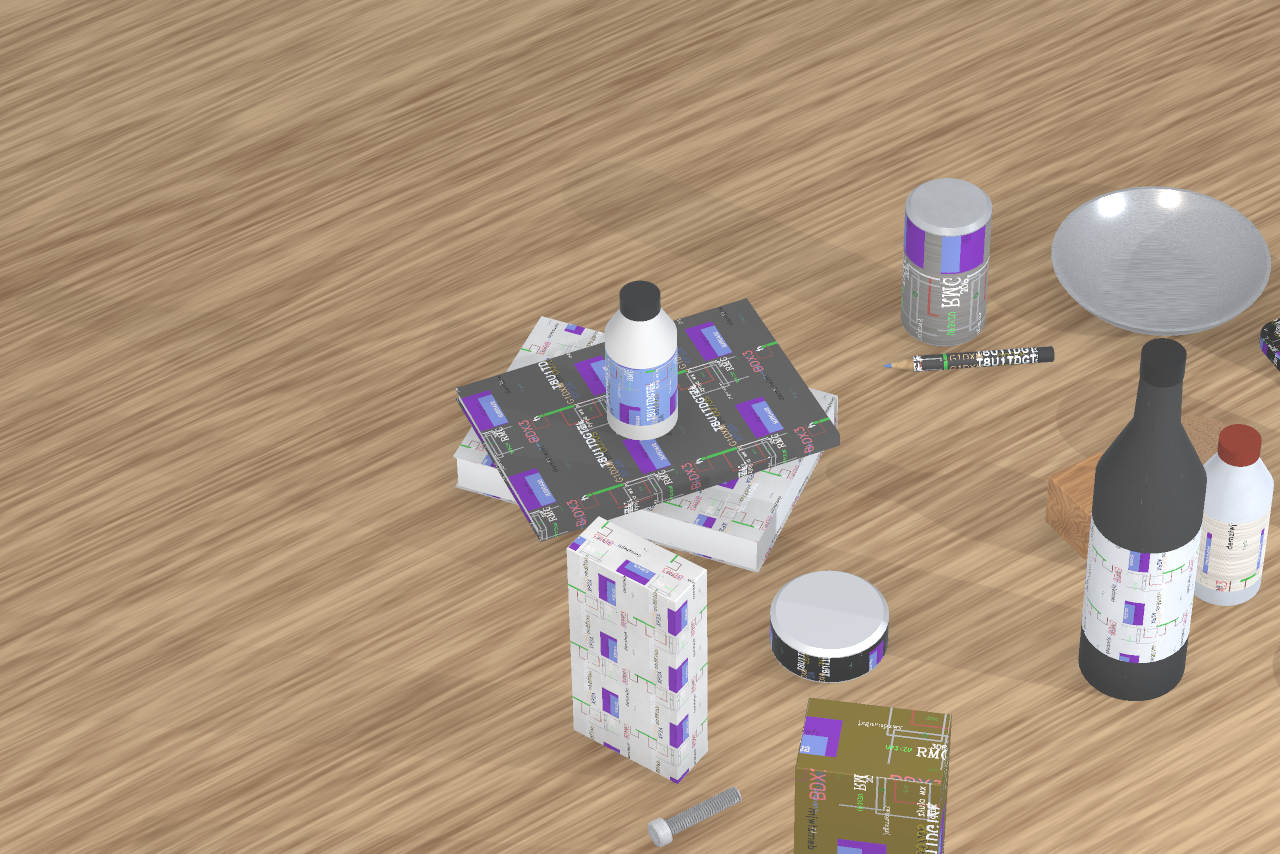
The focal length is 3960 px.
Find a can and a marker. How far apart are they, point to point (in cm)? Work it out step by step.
Can: at (945, 261), depth ≈ 300.0 cm
Marker: at (976, 359), depth ≈ 304.1 cm
Difference across the image ≈ 7.8 cm
Depth difference = 304.1 − 300.0 = 4.1 cm
Straight-line distance = √(difference across the image² + depth difference²) = √(7.8² + 4.1²) = 8.8 cm
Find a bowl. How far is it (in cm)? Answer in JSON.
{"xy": [1161, 260], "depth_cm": 312.9}
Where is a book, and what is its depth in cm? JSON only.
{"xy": [620, 475], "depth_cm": 290.7}
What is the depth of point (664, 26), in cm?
335.9
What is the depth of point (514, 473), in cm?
291.0
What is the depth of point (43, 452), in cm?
299.7
